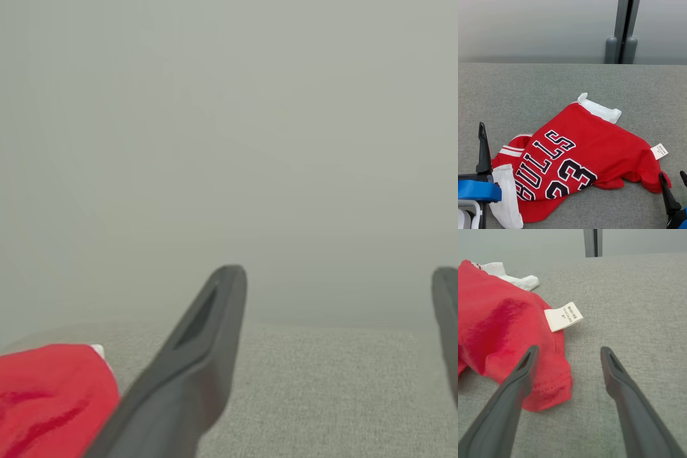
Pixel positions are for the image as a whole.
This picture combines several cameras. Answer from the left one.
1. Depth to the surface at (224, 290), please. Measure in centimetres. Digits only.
9.4
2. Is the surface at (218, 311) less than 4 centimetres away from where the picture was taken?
no
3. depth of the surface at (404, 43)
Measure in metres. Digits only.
0.570
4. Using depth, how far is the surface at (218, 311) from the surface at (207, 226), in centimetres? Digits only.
65.3
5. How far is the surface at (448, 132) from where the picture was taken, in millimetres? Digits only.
584
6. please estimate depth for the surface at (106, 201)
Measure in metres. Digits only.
0.782
